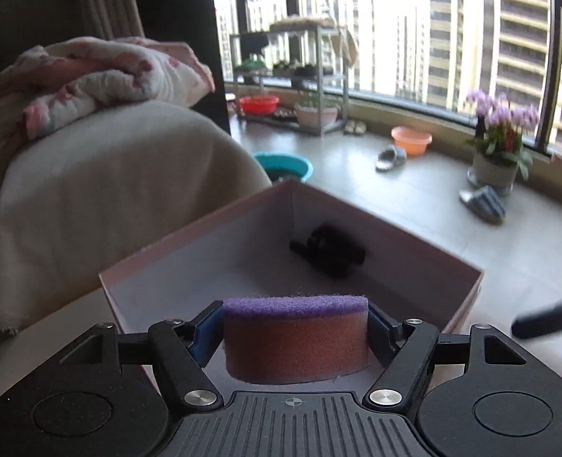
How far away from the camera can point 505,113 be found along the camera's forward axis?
3.825 feet

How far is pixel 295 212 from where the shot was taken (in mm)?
312

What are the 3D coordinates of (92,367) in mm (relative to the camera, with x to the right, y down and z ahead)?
(-49, 35, 65)

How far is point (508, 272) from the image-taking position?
3.117ft

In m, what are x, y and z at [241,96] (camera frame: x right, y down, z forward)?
(-0.393, -1.280, 2.861)

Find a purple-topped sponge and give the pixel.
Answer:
(295, 342)

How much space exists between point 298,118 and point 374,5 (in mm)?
1056

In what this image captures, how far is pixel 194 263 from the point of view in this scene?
259 mm

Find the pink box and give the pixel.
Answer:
[459,302]

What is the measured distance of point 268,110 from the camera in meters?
2.429

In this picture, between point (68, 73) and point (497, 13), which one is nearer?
point (68, 73)

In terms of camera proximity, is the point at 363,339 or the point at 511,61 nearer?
the point at 363,339

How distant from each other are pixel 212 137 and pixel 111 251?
15.7 cm

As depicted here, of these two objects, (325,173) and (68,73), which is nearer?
(68,73)

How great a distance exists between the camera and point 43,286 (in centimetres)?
24.2

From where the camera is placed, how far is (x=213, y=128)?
314 mm

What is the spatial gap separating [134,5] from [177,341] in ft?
2.516

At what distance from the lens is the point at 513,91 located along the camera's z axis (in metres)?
1.489

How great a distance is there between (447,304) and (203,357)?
189 mm
